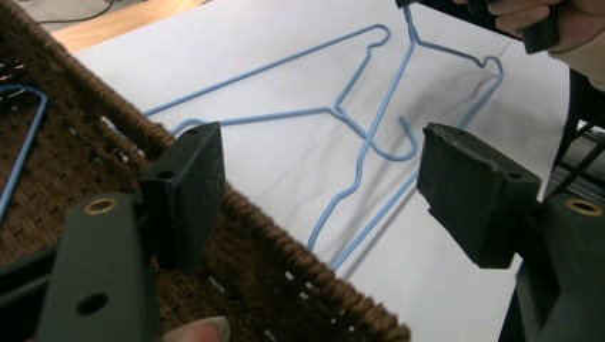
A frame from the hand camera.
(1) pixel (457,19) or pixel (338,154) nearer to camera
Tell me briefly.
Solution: Should be pixel (338,154).
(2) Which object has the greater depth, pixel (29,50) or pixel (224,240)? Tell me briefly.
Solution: Pixel (29,50) is further away.
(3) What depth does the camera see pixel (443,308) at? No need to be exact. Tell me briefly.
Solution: Looks like 222 mm.
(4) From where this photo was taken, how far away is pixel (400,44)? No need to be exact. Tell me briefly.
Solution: 444 mm or so.
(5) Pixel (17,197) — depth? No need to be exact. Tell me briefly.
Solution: 236 mm, roughly.
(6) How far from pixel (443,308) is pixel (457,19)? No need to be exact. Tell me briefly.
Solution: Estimated: 478 mm.
